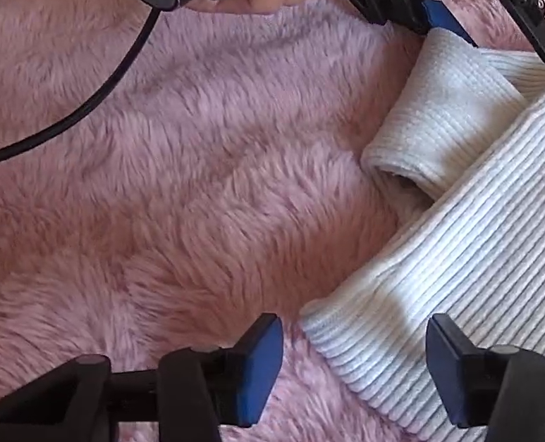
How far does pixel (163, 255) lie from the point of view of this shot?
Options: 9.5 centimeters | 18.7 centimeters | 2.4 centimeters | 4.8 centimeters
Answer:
18.7 centimeters
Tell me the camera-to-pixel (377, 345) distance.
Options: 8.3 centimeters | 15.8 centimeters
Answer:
15.8 centimeters
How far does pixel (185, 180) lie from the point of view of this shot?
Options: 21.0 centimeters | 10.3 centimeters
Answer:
21.0 centimeters
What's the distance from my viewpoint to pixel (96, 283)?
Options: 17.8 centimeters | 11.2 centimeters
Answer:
17.8 centimeters
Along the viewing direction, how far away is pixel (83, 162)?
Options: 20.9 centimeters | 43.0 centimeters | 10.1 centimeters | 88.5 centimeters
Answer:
20.9 centimeters
